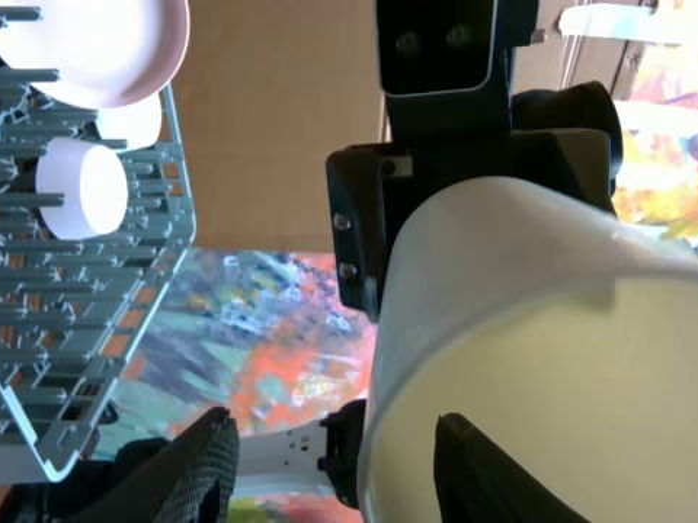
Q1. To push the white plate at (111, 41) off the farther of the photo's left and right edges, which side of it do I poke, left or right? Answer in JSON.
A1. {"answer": "left"}

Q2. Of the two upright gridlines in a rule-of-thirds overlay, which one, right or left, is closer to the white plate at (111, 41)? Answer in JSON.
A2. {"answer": "left"}

